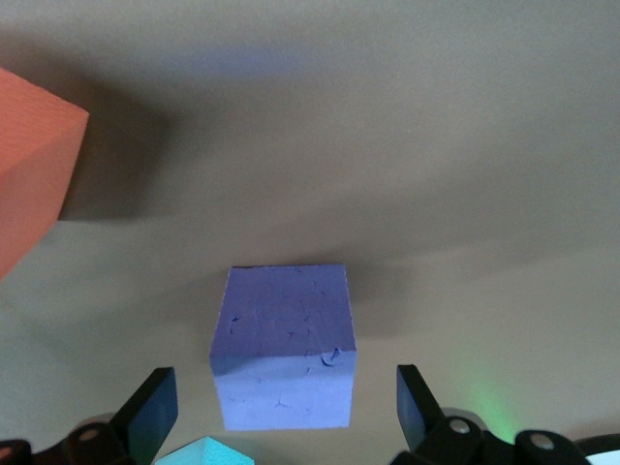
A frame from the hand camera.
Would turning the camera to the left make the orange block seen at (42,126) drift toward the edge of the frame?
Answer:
no
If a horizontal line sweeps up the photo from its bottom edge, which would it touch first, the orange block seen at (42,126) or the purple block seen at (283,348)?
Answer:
the purple block
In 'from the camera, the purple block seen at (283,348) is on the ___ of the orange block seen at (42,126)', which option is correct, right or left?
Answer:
right
